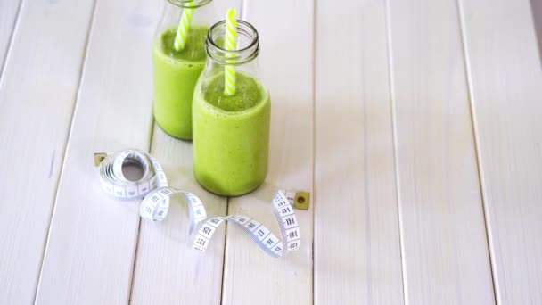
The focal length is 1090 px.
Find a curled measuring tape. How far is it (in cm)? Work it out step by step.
Location: (196, 208)
Endpoints: (94, 161), (299, 238)
Span in the image = sqrt((299 - 94)^2 + (238 - 161)^2) = 219 px
True span ≈ 18.1 cm
Distance from the camera = focal length * true span / span in the image = 1090 * 18.1 / 219 = 90.1 cm
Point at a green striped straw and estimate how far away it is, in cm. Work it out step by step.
Location: (229, 55)
Endpoints: (229, 95), (232, 8)
Span in the image = sqrt((232 - 229)^2 + (95 - 8)^2) = 87 px
True span ≈ 6.7 cm
Distance from the camera = focal length * true span / span in the image = 1090 * 6.7 / 87 = 83.9 cm
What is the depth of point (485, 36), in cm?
105.0
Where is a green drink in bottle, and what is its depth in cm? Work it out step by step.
Location: (231, 114)
Endpoints: (229, 14), (229, 194)
Span in the image = 194 - 14 = 180 px
True span ≈ 14.3 cm
Distance from the camera = focal length * true span / span in the image = 1090 * 14.3 / 180 = 86.6 cm
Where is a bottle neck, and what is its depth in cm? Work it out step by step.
Location: (242, 44)
Endpoints: (205, 45), (258, 44)
Span in the image = sqrt((258 - 205)^2 + (45 - 44)^2) = 53 px
True span ≈ 4.1 cm
Distance from the camera = focal length * true span / span in the image = 1090 * 4.1 / 53 = 84.3 cm
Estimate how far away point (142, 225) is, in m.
0.901
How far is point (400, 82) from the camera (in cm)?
101.1
